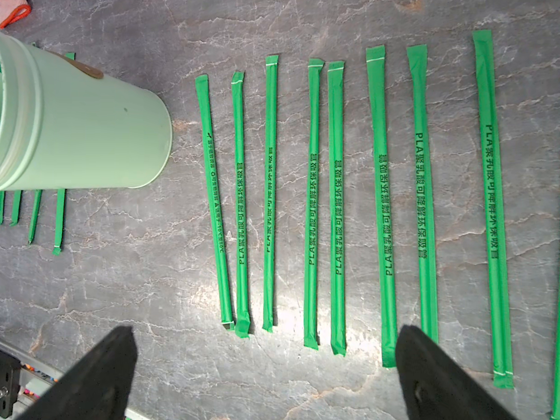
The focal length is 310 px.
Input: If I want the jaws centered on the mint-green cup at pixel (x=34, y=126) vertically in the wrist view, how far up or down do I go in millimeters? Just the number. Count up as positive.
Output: 24
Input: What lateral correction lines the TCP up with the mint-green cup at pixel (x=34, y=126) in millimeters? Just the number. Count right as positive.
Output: -151
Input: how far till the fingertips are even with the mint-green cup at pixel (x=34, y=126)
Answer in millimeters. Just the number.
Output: 128
